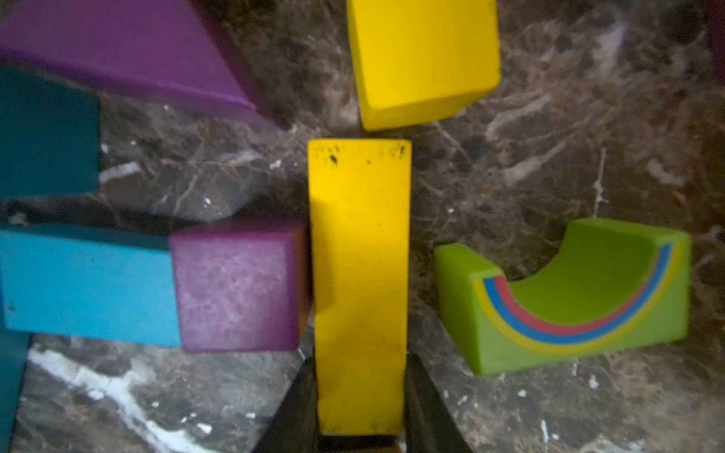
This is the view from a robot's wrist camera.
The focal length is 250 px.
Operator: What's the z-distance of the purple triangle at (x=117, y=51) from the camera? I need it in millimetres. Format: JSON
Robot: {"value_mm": 52}
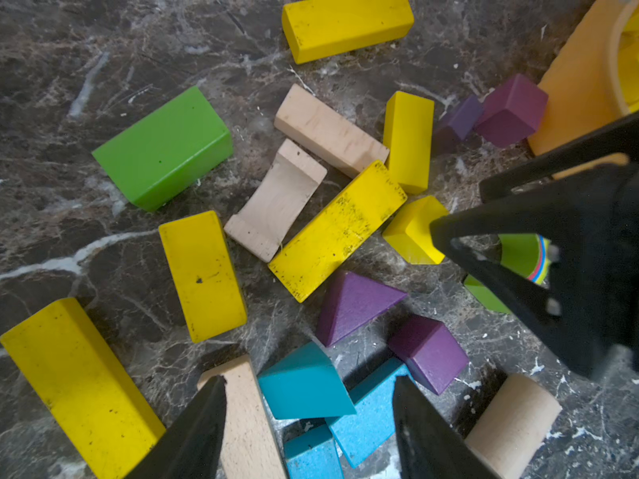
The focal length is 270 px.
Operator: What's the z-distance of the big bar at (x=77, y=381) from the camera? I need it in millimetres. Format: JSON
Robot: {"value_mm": 127}
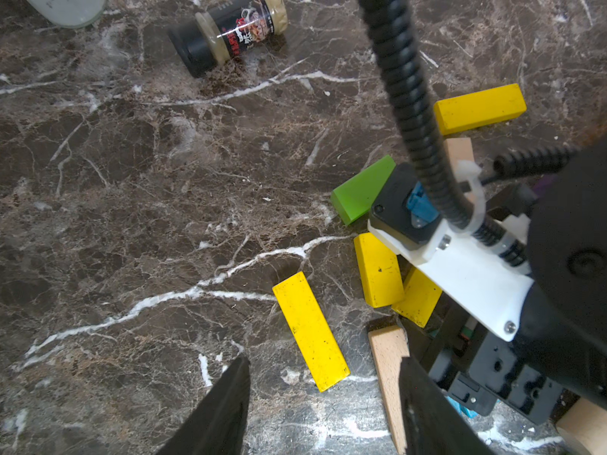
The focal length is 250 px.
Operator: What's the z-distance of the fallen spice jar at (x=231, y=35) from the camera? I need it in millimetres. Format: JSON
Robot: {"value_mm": 238}
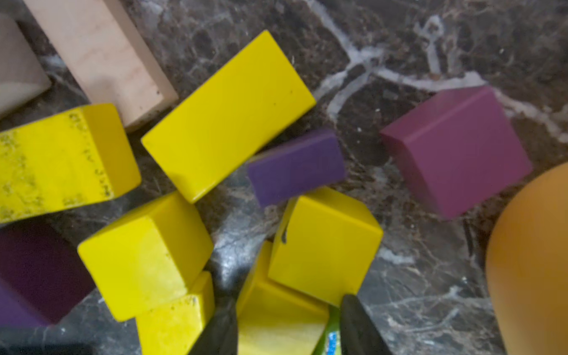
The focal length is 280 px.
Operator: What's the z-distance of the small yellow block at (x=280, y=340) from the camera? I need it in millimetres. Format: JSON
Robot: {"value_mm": 104}
